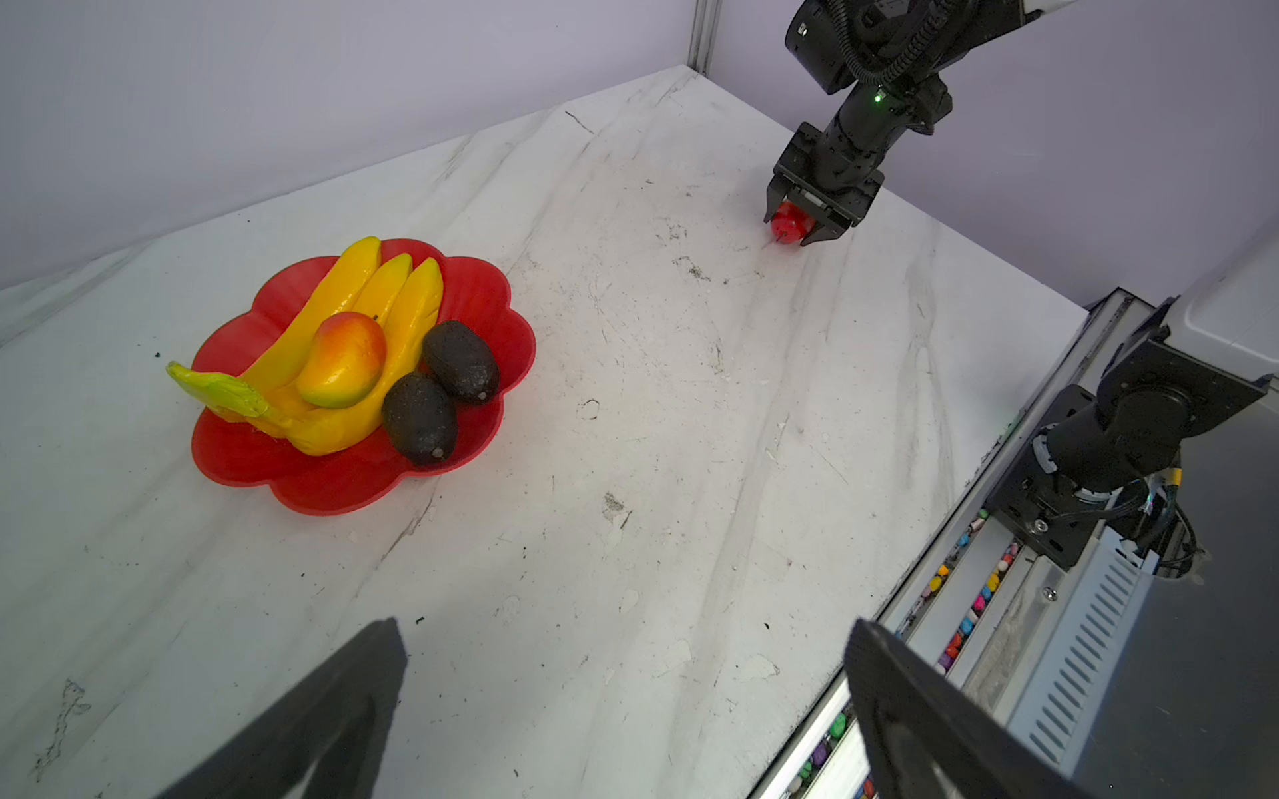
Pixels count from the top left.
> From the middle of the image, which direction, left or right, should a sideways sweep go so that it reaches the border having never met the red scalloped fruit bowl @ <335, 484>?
Right
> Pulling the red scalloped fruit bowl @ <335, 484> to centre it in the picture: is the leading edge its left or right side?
Right
